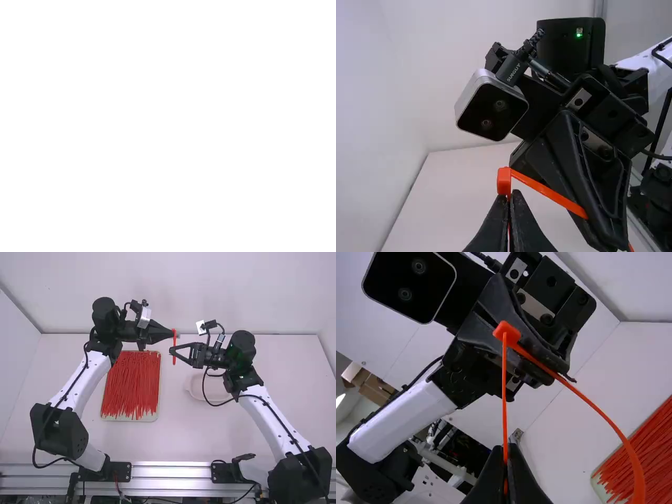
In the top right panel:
Would the tool's pointing direction hit within 0.05m of the green indicator light at (578, 35)? (yes/no)
Answer:
no
Advance the TCP 0.06m along its approach direction: would it remain short of the green indicator light at (578, 35)? (yes/no)
Answer:
yes
